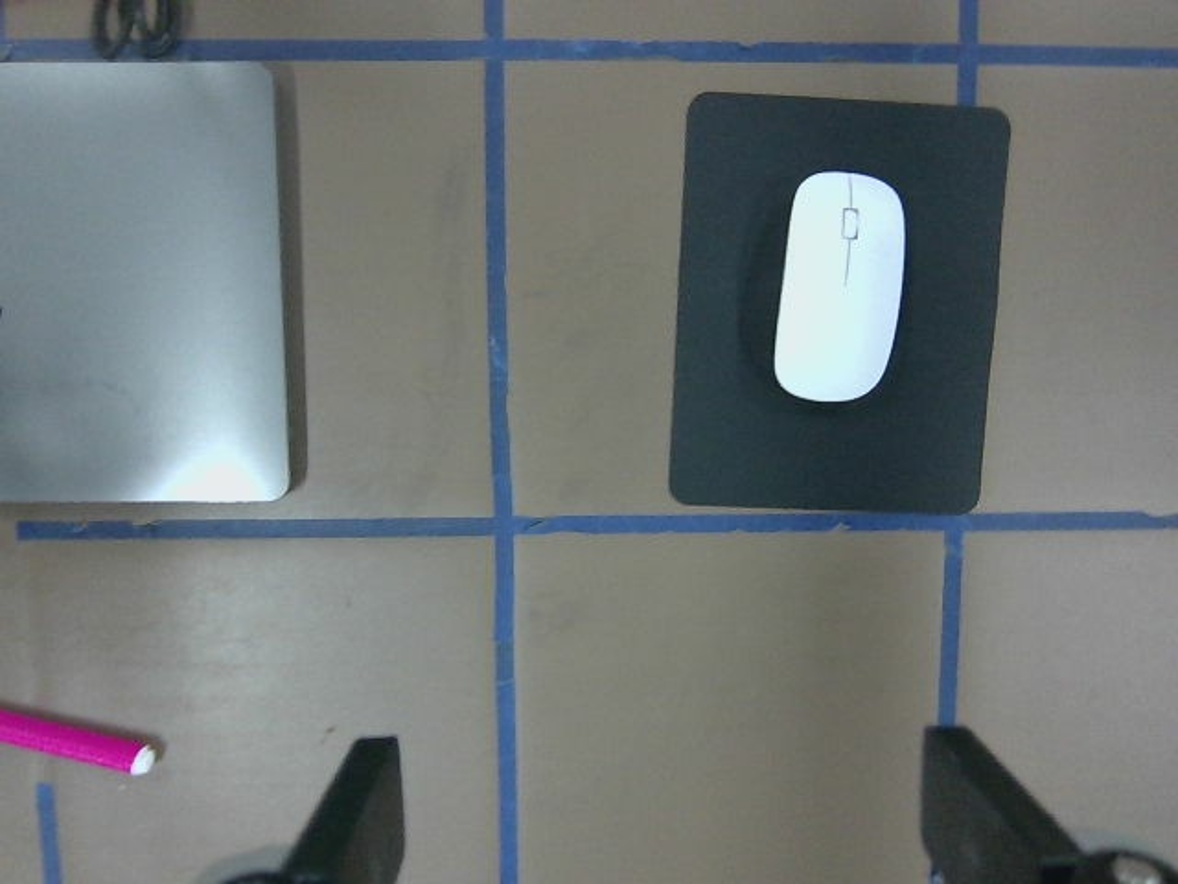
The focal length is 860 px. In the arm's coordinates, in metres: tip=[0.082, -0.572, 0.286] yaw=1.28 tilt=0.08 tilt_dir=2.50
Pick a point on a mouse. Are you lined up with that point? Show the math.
Mouse: pixel (843, 240)
Where the gripper would land: (603, 533)
Error right in the picture ≈ 0.118 m
Error up in the picture ≈ 0.145 m
Picture right, in the arm's axes = (cos(yaw), sin(yaw)) = (cos(1.28), sin(1.28)) = (0.287, 0.958)
Picture up, in the arm's axes = (-sin(yaw), cos(yaw)) = (-0.958, 0.287)
Move = error right · picture right + error up · picture up = 0.118 · (0.287, 0.958) + 0.145 · (-0.958, 0.287) = (-0.105, 0.155) m
New position = tip + move = (0.082, -0.572) + (-0.105, 0.155) = (-0.023, -0.417) m
Distance to move = √((-0.105)² + 0.155²) = 0.187 m
Lined up (within 0.02 m)? 0.187 ≥ 0.02, so no
